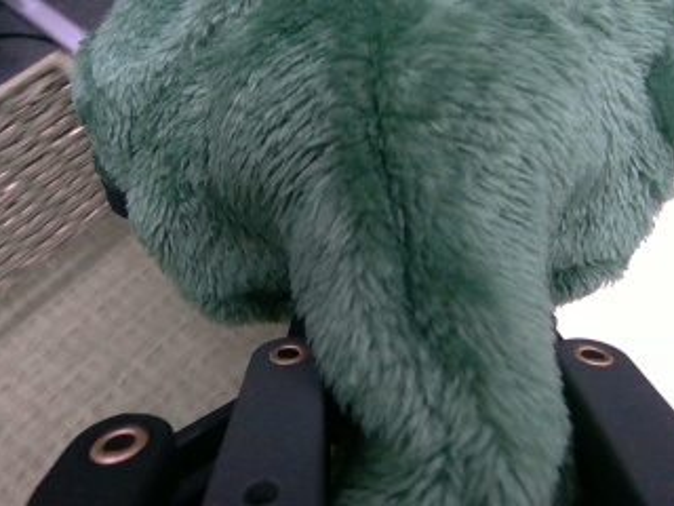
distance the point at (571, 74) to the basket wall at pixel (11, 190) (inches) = 12.5
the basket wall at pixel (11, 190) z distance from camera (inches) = 11.3
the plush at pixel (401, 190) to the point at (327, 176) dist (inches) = 0.4
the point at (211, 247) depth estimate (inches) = 3.4
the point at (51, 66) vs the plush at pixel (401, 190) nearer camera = plush at pixel (401, 190)
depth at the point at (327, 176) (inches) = 2.7
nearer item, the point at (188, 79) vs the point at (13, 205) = point at (188, 79)
